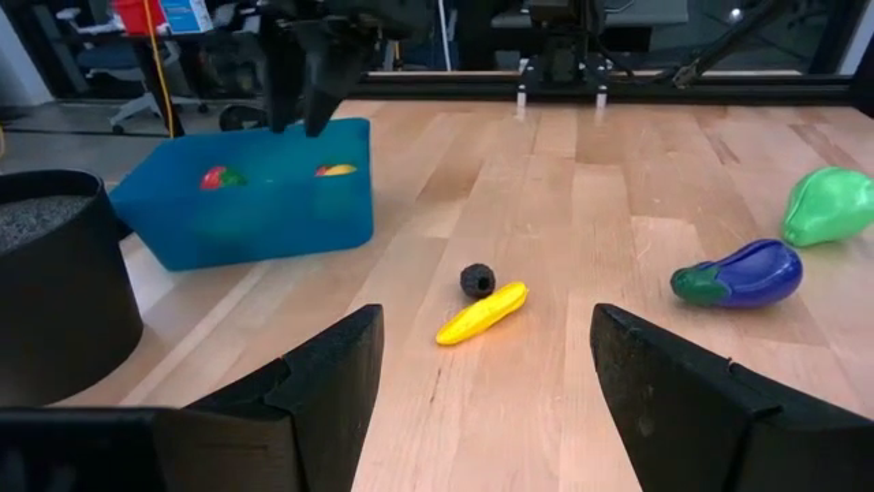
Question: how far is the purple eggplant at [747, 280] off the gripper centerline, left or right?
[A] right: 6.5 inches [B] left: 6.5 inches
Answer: A

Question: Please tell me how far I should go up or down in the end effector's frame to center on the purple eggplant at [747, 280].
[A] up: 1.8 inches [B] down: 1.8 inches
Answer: B

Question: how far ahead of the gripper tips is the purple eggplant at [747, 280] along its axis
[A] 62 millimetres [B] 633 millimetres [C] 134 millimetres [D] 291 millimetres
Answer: C

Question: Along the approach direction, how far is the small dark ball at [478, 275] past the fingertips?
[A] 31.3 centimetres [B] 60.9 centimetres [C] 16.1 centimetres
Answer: C

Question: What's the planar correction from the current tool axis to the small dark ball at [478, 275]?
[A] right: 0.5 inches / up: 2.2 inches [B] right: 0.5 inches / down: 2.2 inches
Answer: B

